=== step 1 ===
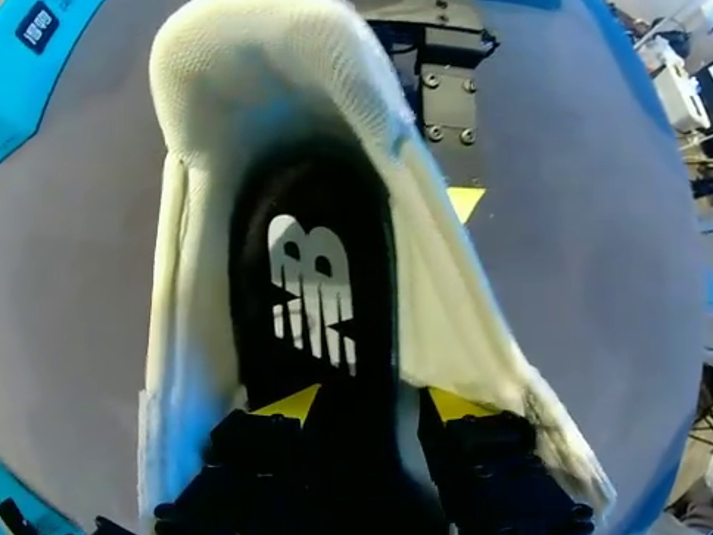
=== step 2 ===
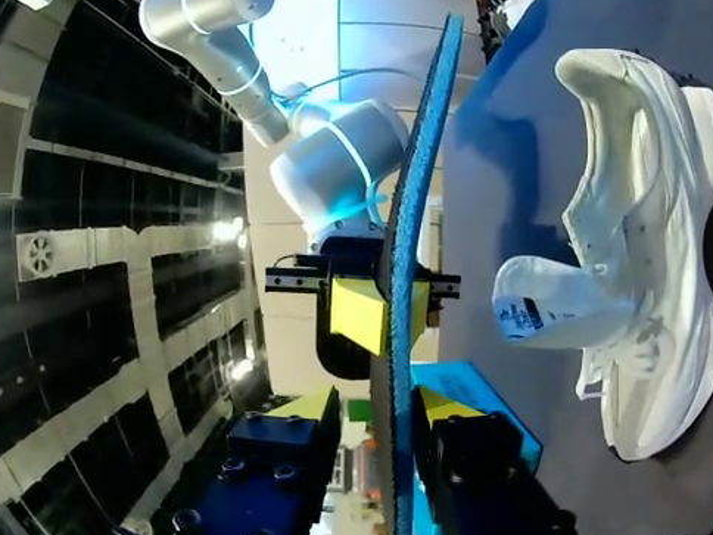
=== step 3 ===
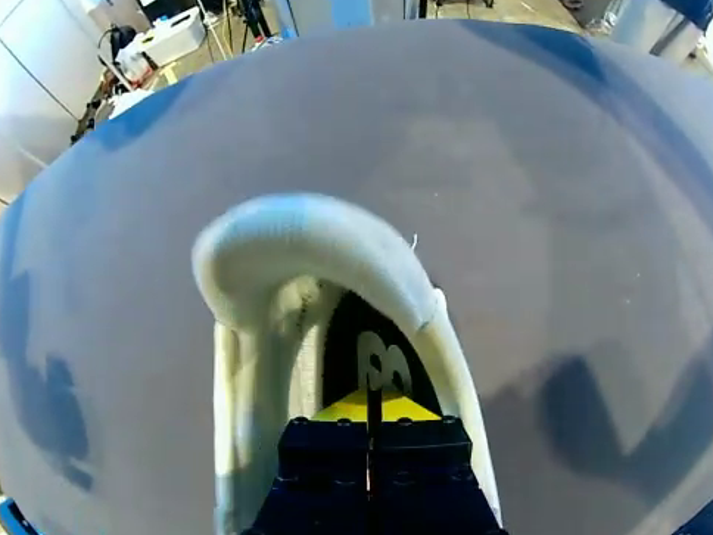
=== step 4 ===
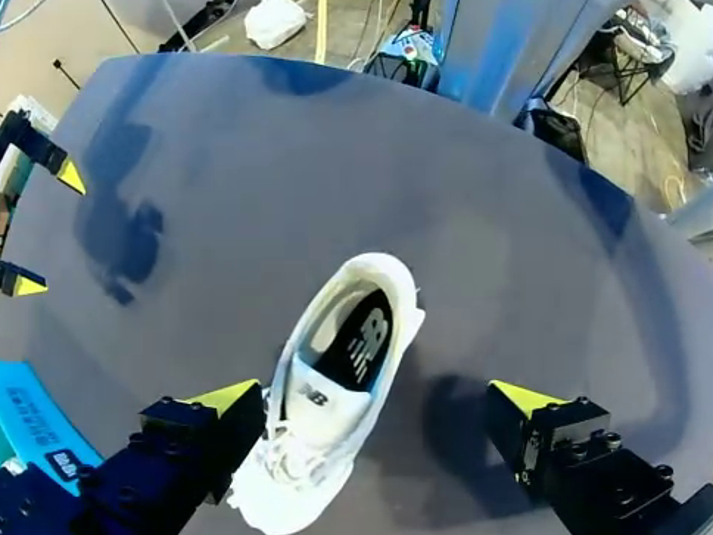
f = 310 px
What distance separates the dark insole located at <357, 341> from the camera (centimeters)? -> 25.7 centimetres
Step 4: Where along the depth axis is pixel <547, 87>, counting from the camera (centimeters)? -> 57.5 centimetres
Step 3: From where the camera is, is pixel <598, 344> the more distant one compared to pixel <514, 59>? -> No
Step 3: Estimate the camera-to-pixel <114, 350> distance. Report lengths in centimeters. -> 18.0 centimetres
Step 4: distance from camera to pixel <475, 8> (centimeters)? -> 41.7 centimetres
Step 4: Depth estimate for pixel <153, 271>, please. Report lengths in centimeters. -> 32.1 centimetres
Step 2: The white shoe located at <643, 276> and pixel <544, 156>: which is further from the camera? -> Pixel <544, 156>
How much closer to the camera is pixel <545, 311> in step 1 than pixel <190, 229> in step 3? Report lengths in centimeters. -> 4.6 centimetres
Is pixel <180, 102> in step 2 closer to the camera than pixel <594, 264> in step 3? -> No
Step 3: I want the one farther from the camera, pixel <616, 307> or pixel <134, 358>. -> Pixel <134, 358>
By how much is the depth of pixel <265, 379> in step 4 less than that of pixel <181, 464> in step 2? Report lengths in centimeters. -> 411.1 centimetres
